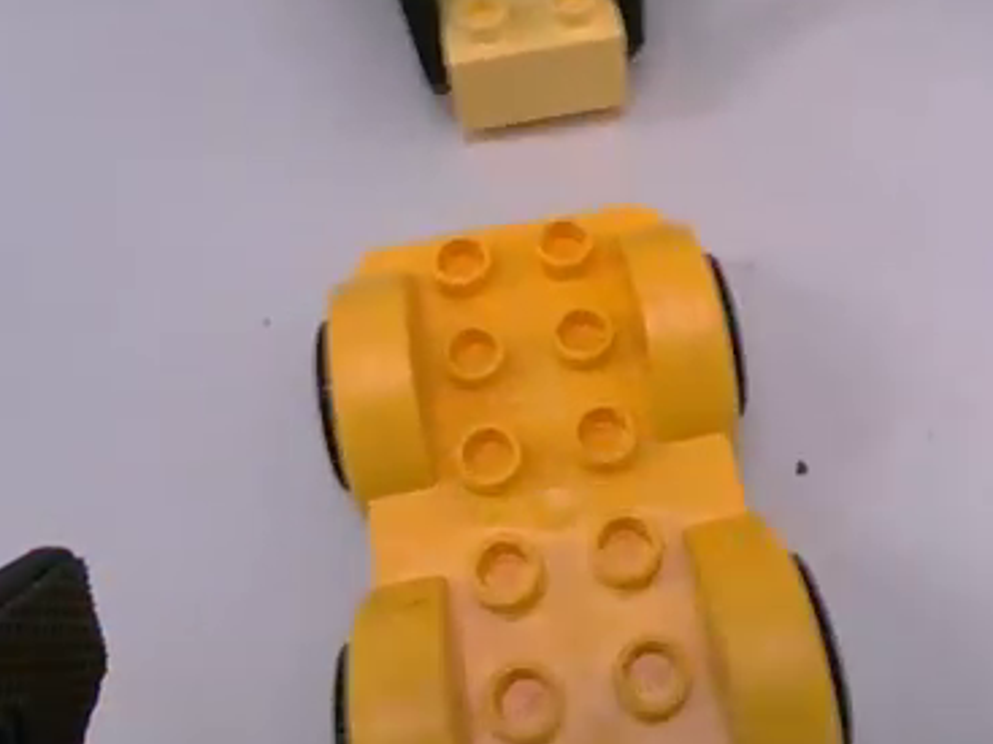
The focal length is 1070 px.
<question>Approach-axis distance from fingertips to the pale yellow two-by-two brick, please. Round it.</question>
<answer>0.12 meters ahead.</answer>
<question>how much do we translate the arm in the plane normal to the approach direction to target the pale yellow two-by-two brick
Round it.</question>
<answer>Slide 0.01 meters to the left and 0.01 meters up.</answer>
